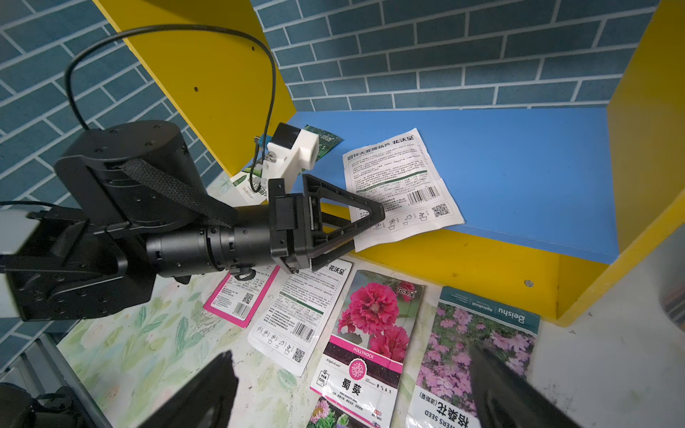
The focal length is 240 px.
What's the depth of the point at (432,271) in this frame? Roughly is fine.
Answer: That's 0.37 m.
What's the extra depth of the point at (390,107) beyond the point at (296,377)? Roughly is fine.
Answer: 0.27 m.
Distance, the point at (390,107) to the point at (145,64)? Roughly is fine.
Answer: I get 0.49 m.
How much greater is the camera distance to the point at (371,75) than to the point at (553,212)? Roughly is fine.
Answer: Roughly 0.34 m.
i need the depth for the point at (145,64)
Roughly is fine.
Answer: Around 0.30 m.
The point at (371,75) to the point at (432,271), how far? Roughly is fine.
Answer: Just about 0.45 m.
